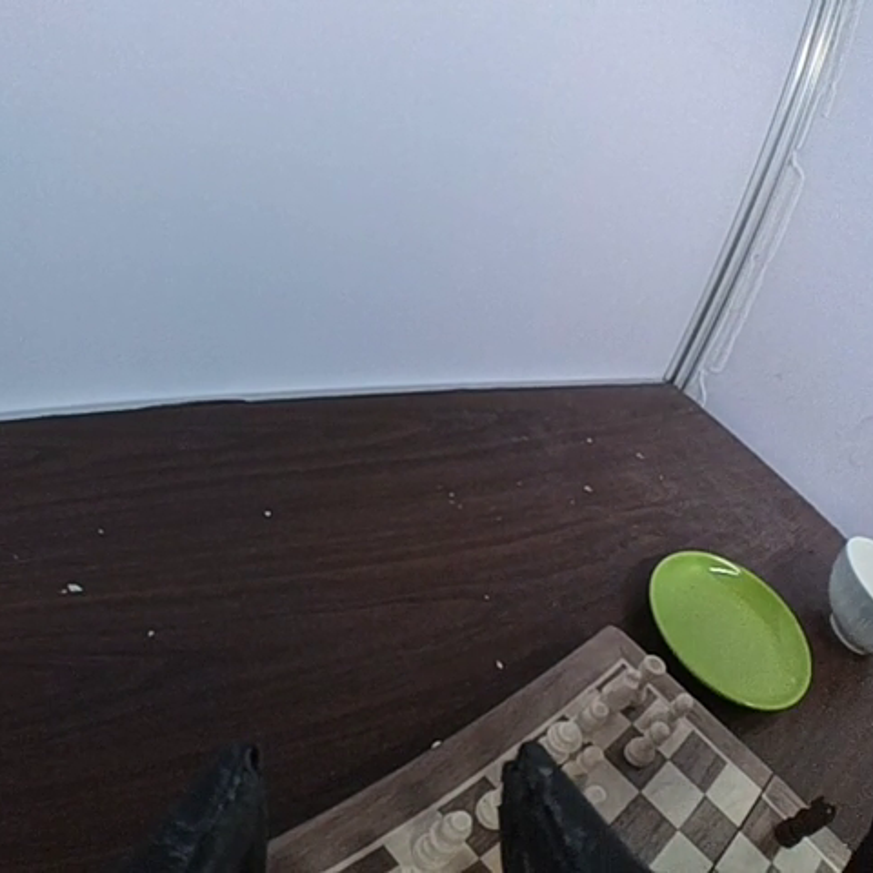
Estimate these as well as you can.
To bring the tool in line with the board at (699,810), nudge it right.
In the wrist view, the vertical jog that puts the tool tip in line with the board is 186 mm down.
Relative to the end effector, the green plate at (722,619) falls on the right.
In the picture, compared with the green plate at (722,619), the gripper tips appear lower.
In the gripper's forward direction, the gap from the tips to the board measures 93 mm.
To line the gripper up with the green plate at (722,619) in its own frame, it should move 258 mm right and 195 mm down.
